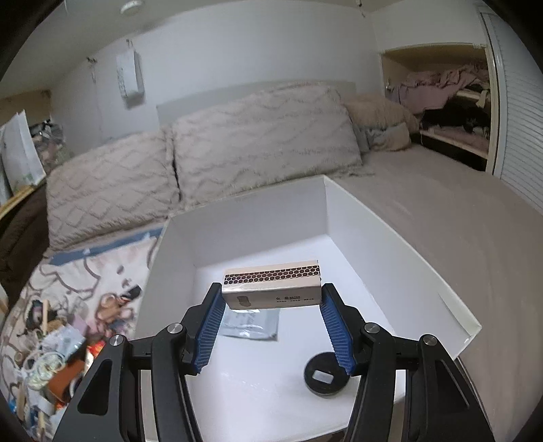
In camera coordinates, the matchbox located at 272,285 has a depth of 11cm.
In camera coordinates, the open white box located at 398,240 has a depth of 18cm.
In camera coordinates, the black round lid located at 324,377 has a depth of 17cm.
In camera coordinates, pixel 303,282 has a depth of 10cm.
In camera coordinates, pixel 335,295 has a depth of 10cm.
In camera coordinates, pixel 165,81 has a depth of 78cm.
